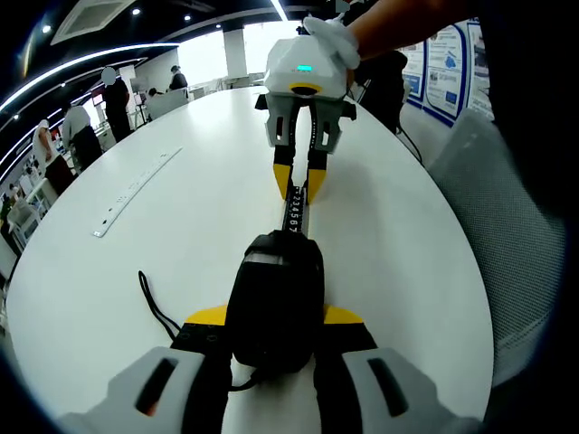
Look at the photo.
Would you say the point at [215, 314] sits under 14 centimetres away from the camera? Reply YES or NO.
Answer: YES
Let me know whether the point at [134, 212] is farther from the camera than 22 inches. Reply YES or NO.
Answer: NO
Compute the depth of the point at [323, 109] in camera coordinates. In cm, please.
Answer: approximately 17.6 centimetres
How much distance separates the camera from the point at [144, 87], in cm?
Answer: approximately 256.6 centimetres
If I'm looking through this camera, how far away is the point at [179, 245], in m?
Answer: approximately 0.196 metres
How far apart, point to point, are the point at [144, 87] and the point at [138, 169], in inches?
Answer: approximately 175.2 inches
